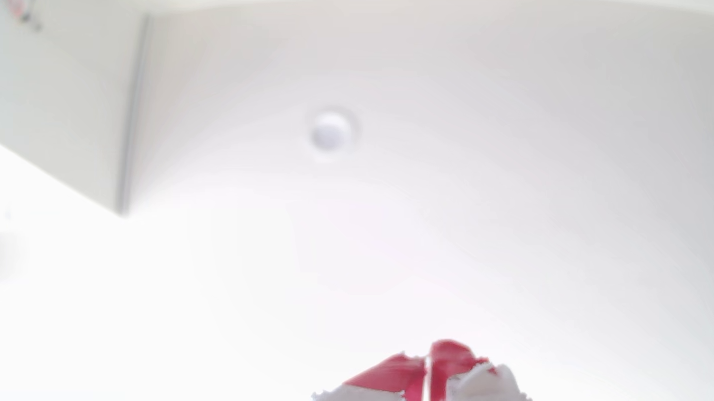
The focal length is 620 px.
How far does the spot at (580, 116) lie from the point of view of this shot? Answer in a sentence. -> Judging by eye, the spot at (580, 116) is 700 millimeters from the camera.
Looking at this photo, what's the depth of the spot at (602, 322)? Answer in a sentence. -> Looking through the camera, the spot at (602, 322) is about 669 millimeters away.
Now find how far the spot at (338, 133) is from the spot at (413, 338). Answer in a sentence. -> Measured point to point, the spot at (413, 338) and the spot at (338, 133) are 260 millimeters apart.
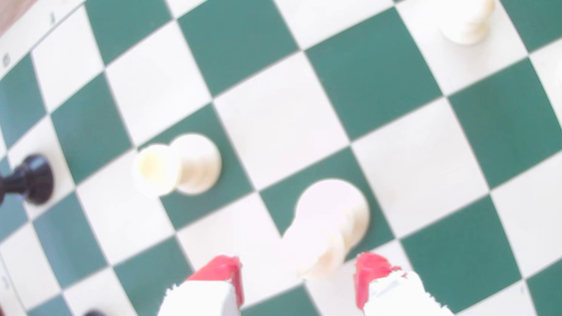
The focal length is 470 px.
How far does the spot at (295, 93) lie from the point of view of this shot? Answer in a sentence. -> Judging by eye, the spot at (295, 93) is 160 millimeters from the camera.
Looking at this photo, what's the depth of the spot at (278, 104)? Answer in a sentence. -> Looking through the camera, the spot at (278, 104) is about 162 millimeters away.
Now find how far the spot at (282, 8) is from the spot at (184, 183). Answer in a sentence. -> Measured point to point, the spot at (184, 183) and the spot at (282, 8) are 70 millimeters apart.
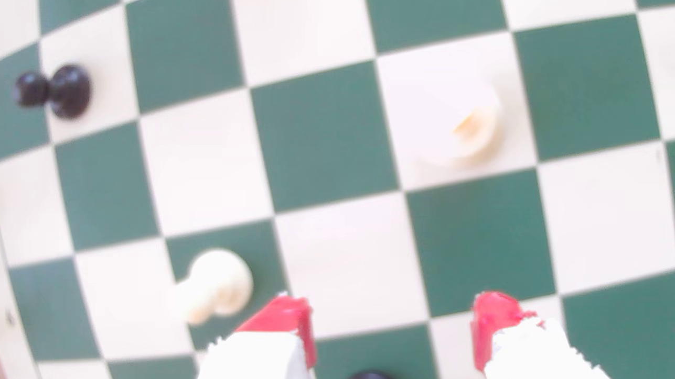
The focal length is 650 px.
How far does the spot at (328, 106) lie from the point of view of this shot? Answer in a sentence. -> Judging by eye, the spot at (328, 106) is 175 millimeters from the camera.
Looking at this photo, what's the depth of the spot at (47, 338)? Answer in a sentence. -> Looking through the camera, the spot at (47, 338) is about 202 millimeters away.
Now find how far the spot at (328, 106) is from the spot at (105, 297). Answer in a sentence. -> Measured point to point, the spot at (105, 297) and the spot at (328, 106) are 96 millimeters apart.
